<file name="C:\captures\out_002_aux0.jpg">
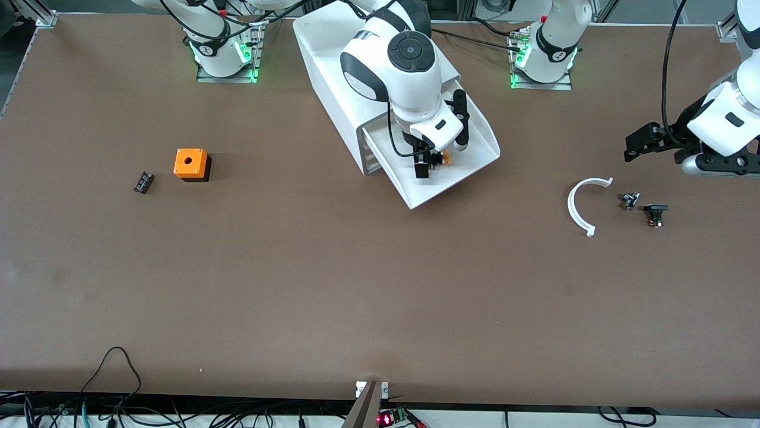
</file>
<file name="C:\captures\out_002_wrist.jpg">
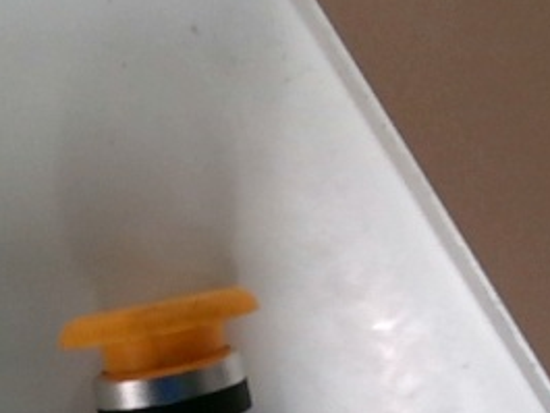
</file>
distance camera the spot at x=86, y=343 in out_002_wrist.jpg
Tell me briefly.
Approximately 14.8 cm.
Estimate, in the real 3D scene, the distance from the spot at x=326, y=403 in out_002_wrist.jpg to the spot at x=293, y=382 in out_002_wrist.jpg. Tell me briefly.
The distance is about 0.9 cm.
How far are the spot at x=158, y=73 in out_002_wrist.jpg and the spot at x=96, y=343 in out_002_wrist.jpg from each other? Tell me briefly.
Somewhere around 6.5 cm.
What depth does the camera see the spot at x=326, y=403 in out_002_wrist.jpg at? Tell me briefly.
The spot at x=326, y=403 in out_002_wrist.jpg sits about 17.4 cm away.
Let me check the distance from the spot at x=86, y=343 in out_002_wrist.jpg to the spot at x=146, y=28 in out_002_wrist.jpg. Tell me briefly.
Best guess: 7.4 cm.
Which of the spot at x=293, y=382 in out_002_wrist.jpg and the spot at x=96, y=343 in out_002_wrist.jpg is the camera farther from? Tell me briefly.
The spot at x=293, y=382 in out_002_wrist.jpg is farther.
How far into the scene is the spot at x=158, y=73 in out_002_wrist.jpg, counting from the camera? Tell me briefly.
That's 18.2 cm.
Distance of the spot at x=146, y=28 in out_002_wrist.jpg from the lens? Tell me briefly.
About 18.3 cm from the camera.
